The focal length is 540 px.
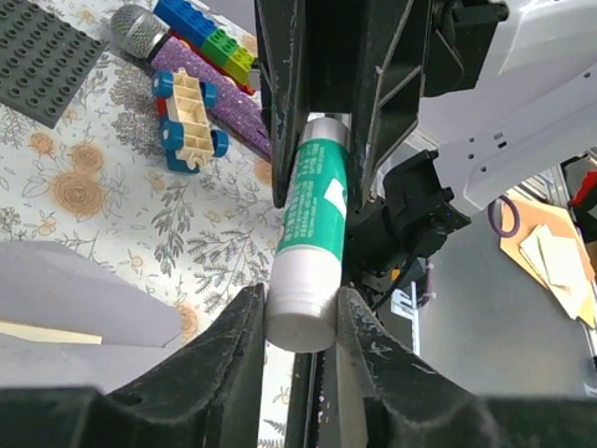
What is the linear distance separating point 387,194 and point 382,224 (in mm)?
38

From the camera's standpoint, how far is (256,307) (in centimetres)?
12.6

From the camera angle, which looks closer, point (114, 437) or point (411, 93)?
point (114, 437)

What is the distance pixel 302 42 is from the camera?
19.5cm

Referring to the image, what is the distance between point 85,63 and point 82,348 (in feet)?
0.953

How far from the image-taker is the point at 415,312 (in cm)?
63.4

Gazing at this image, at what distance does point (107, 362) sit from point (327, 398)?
0.206m

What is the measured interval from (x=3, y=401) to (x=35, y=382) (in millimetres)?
384

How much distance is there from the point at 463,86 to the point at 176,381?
316 mm

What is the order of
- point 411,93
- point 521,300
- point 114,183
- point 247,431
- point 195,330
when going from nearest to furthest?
point 247,431 < point 411,93 < point 195,330 < point 114,183 < point 521,300

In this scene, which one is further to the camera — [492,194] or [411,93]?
[492,194]

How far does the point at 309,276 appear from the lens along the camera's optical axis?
0.138 m

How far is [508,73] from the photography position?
79.4 centimetres

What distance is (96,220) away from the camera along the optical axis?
45.9 cm

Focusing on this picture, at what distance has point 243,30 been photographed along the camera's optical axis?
76.0cm

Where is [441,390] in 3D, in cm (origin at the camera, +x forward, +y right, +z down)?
(7.7, 2.1, 2.4)

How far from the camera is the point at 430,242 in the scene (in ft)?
1.755

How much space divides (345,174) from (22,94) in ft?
1.330

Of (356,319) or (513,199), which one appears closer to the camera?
(356,319)

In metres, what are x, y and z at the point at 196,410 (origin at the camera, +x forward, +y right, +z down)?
(0.066, -0.013, 0.023)

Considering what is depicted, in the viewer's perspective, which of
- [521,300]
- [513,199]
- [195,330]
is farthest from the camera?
[513,199]

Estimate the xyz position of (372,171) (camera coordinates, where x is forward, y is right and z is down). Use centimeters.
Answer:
(19.3, 2.7, -1.9)

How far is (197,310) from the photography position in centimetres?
47.1
